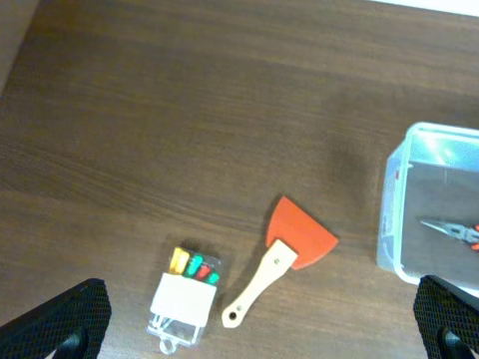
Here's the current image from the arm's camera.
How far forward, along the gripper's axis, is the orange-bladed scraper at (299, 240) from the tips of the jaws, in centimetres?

~28.8 cm.

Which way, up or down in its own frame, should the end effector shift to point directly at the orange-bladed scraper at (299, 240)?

Down.

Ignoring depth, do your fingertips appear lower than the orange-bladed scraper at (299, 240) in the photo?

Yes.

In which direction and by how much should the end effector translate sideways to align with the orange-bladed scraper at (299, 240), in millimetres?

Right: 48 mm.

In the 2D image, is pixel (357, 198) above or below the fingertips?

Above.

